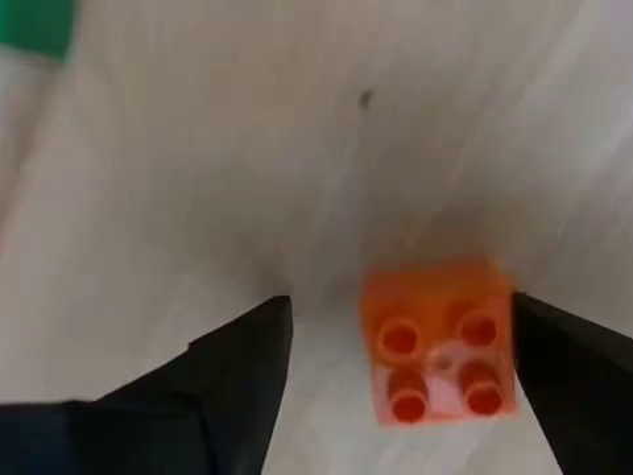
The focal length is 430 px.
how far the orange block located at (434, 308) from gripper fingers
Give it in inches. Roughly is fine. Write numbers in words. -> one inch
